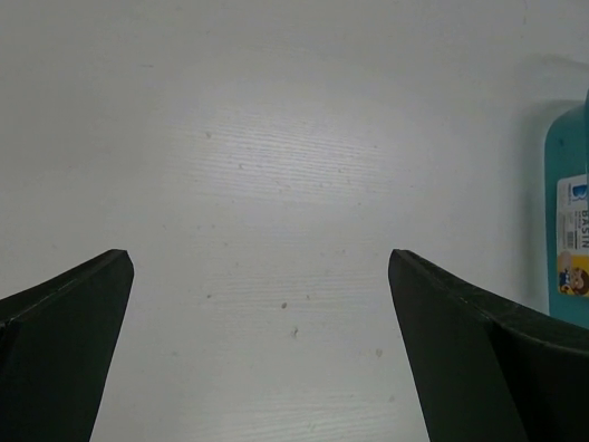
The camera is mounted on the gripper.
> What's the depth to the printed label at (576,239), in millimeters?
Approximately 455mm
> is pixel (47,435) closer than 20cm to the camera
Yes
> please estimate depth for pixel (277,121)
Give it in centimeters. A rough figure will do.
Approximately 42cm
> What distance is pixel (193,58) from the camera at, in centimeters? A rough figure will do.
Approximately 40cm
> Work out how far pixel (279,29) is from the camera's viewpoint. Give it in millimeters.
Approximately 432mm
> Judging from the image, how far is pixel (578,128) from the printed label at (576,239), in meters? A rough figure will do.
Approximately 0.12m
